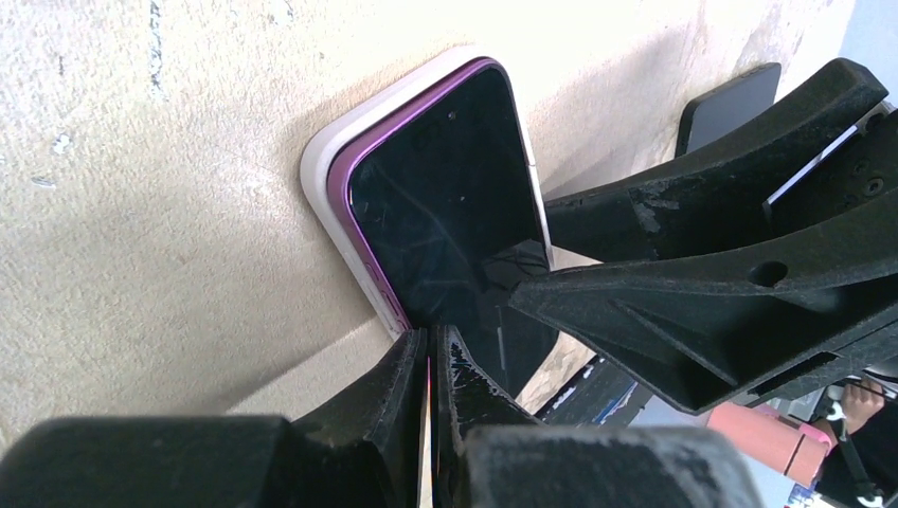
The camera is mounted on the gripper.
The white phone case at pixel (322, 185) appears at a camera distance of twelve centimetres.
